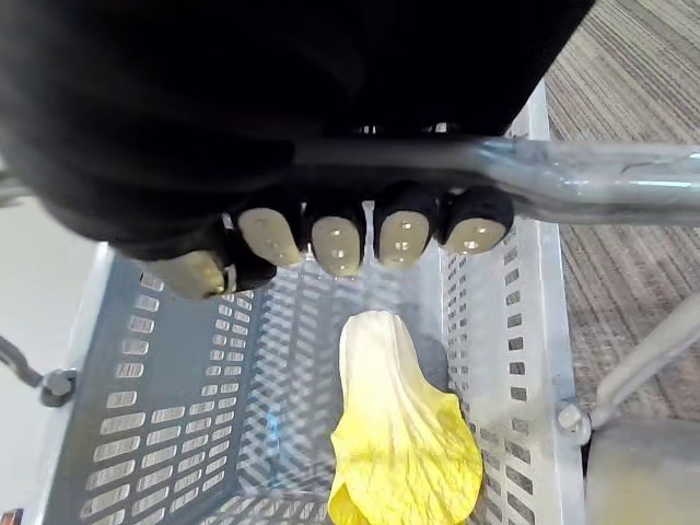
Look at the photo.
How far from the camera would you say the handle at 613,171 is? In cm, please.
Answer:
7.1 centimetres.
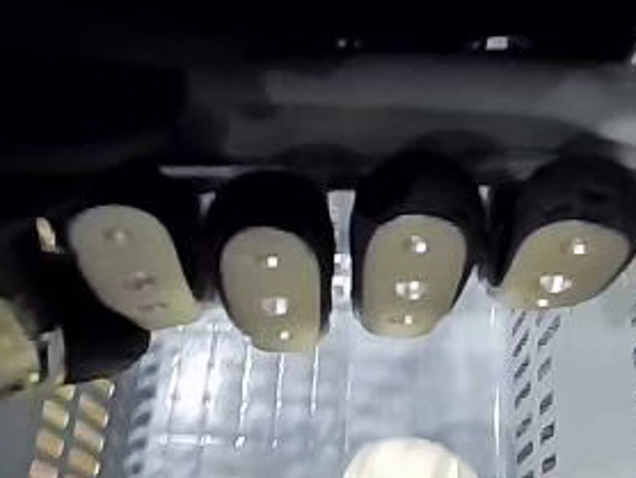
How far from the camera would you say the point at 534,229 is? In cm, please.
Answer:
7.9 centimetres.
